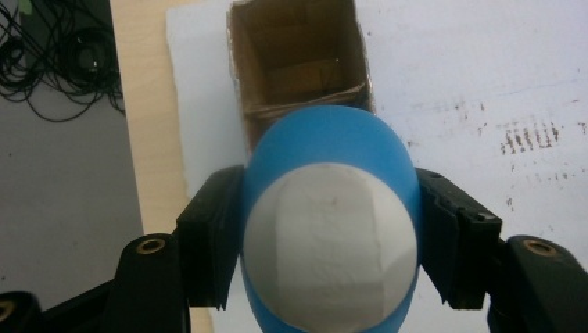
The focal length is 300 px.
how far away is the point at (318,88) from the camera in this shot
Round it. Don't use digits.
Sixteen inches
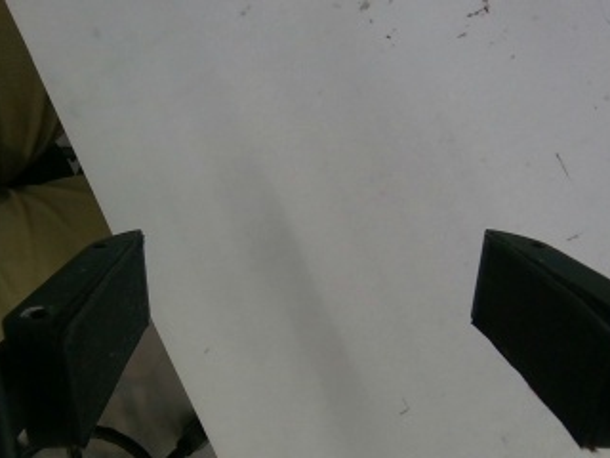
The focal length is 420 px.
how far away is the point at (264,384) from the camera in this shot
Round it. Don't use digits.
Nine inches
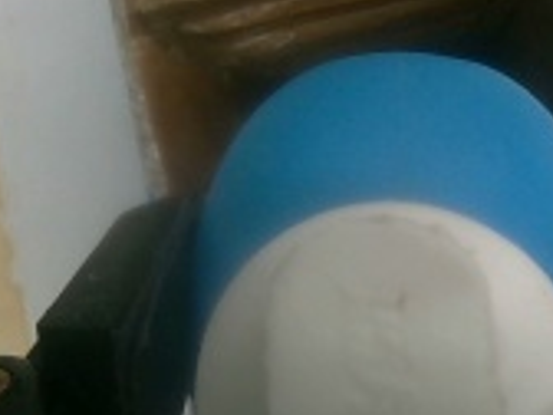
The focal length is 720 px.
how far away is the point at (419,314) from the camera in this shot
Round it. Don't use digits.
Three inches
